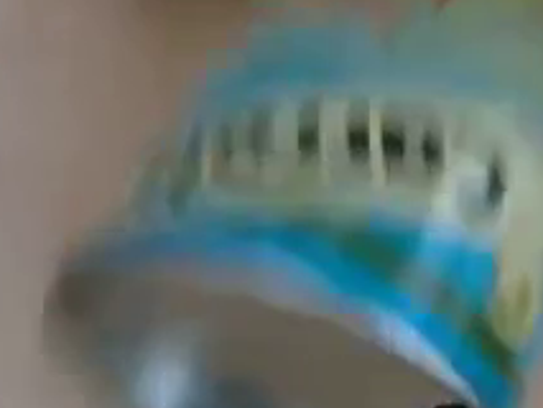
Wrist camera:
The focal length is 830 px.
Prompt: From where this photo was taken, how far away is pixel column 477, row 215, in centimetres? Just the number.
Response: 10.3

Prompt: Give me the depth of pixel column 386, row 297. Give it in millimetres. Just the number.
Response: 94

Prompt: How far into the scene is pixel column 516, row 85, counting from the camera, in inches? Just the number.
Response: 4.5

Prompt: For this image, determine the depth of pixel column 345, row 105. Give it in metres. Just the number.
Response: 0.107

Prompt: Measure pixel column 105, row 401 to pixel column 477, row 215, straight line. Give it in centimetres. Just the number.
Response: 7.7

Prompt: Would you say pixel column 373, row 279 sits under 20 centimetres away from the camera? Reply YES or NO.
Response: YES

